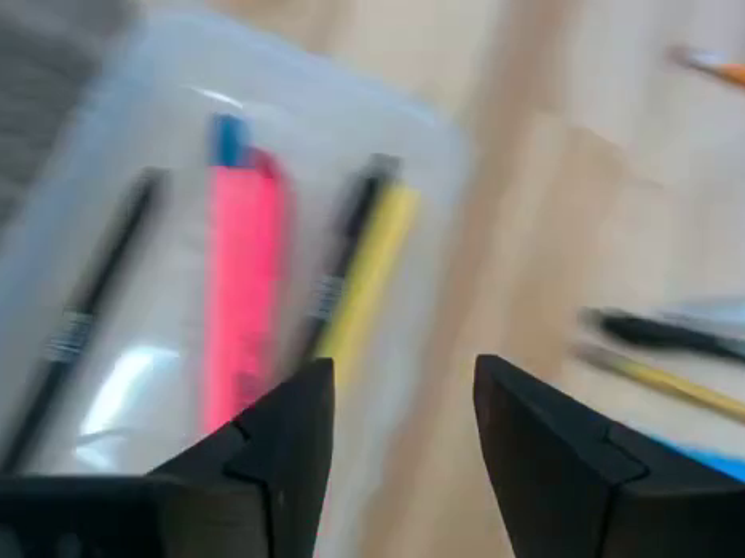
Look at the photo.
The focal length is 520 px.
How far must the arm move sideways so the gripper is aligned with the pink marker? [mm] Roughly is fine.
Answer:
left: 53 mm
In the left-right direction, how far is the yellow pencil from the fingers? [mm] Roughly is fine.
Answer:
left: 10 mm
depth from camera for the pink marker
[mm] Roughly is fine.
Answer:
197 mm
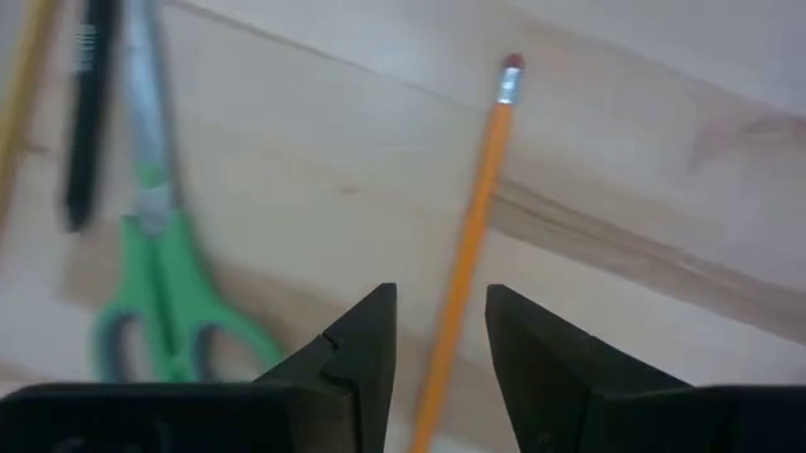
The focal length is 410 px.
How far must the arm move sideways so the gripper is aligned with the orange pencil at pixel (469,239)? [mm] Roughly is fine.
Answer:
right: 17 mm
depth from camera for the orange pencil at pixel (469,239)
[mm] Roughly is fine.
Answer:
172 mm
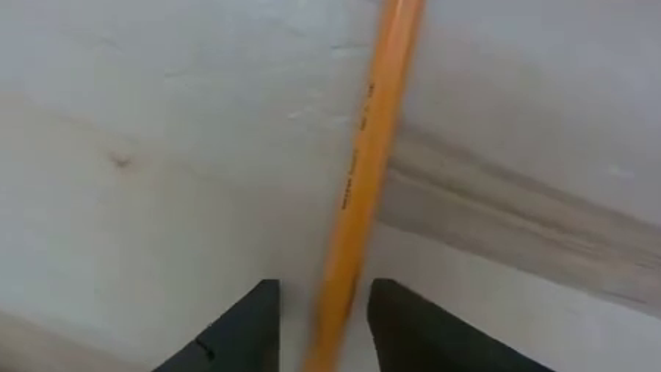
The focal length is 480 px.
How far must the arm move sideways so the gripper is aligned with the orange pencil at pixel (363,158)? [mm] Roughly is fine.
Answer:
right: 6 mm
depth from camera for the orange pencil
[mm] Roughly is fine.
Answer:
98 mm
